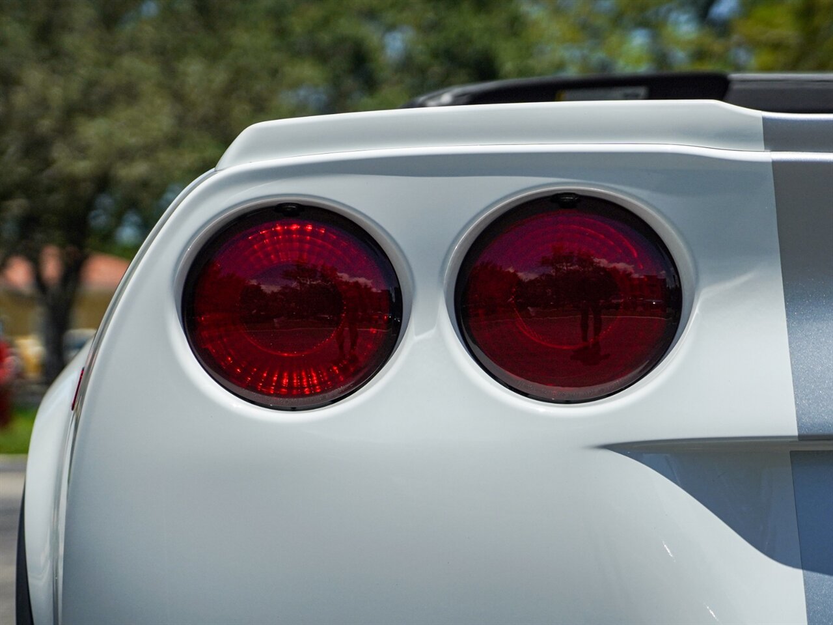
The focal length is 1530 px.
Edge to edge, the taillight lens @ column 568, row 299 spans 151 mm.
